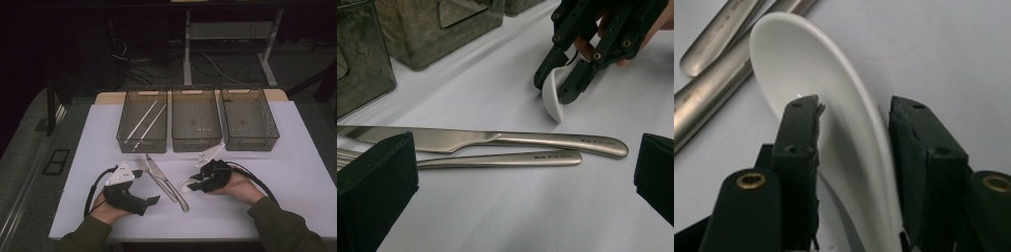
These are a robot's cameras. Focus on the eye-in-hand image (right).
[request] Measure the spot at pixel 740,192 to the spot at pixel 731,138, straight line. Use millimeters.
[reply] around 67 millimeters
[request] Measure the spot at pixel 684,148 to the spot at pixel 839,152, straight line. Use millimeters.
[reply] around 58 millimeters
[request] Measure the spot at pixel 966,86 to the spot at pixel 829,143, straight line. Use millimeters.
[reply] around 55 millimeters
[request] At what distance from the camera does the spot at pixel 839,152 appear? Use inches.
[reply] around 3.7 inches
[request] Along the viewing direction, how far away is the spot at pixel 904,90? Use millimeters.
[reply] around 122 millimeters
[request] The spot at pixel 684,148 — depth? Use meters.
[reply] around 0.118 meters
